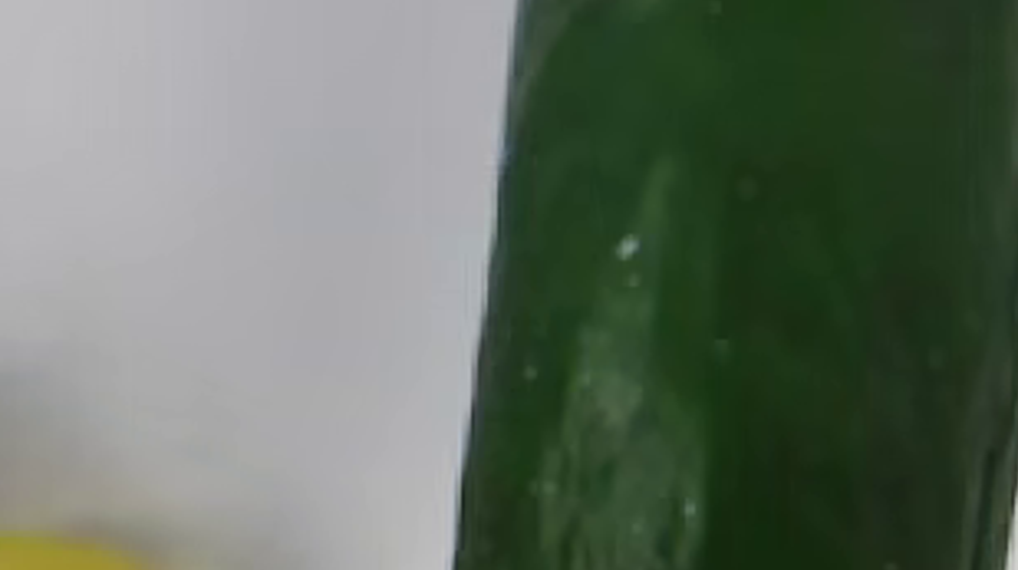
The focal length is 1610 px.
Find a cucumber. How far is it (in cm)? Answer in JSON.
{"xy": [762, 337], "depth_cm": 10.4}
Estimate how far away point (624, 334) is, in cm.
10.5
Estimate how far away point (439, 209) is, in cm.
24.4
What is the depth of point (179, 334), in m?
0.253
